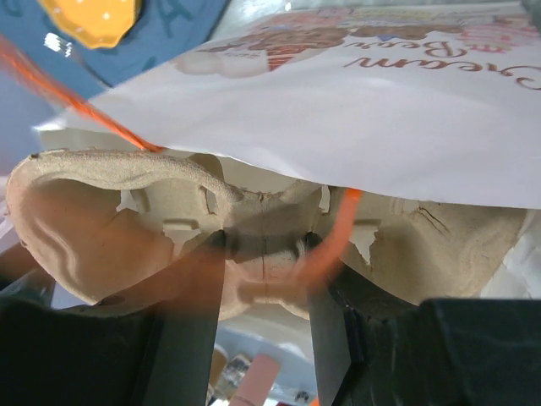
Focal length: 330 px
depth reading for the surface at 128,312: 6.4 centimeters
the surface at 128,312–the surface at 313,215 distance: 8.3 centimeters
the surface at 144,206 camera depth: 16.4 centimeters
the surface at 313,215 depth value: 13.4 centimeters
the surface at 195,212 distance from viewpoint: 16.6 centimeters
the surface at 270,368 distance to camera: 75.6 centimeters
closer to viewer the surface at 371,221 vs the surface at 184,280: The surface at 184,280
